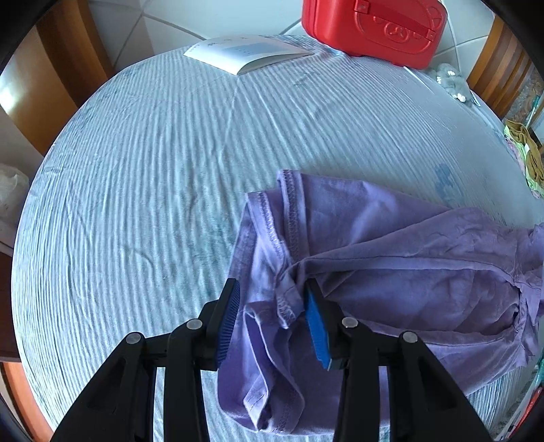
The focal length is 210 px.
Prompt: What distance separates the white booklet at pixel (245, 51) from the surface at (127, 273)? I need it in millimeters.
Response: 357 millimetres.

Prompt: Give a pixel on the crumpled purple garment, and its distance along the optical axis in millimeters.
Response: (390, 258), 133 millimetres

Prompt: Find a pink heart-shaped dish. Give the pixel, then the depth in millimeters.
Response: The camera can't see the pink heart-shaped dish from here.

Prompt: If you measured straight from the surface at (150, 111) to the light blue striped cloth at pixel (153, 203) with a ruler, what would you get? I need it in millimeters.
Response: 154 millimetres.

